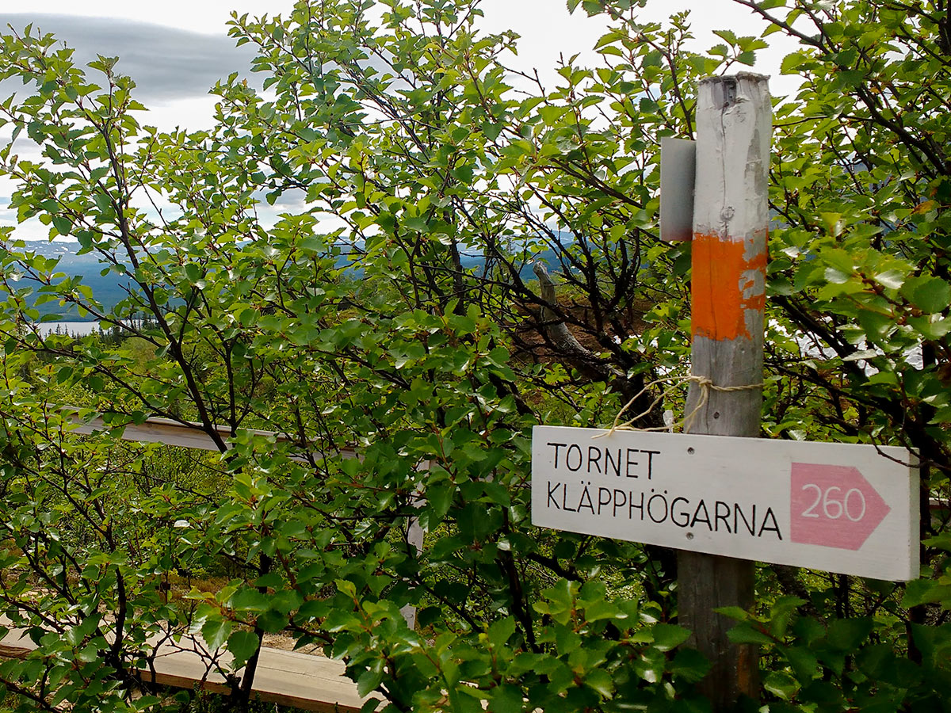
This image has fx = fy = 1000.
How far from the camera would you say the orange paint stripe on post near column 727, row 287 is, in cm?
About 133.0 centimeters from the camera.
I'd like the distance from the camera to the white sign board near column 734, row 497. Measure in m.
About 1.251 meters from the camera.
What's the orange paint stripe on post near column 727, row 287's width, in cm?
Close to 9.7 centimeters.
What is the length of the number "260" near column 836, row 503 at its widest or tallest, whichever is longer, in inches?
close to 3.0 inches
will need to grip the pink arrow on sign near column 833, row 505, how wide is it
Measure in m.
It measures about 0.114 meters.
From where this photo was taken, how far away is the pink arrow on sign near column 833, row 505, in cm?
119.7 centimeters or so.
